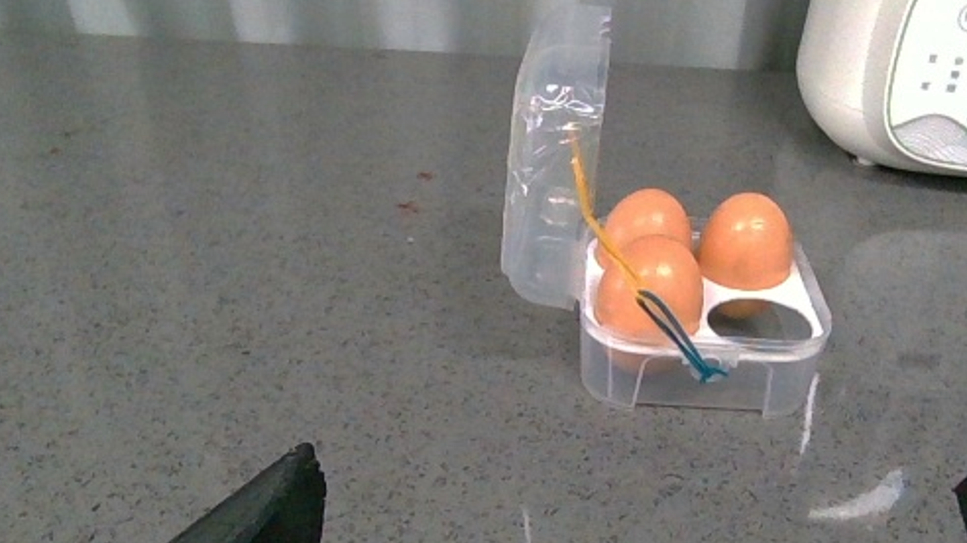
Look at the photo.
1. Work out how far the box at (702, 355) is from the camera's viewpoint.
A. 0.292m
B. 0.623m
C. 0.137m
A.
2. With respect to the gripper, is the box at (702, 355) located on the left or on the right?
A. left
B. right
B.
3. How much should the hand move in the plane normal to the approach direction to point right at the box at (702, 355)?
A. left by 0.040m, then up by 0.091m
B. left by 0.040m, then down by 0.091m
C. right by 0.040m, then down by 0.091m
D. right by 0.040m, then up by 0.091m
C.
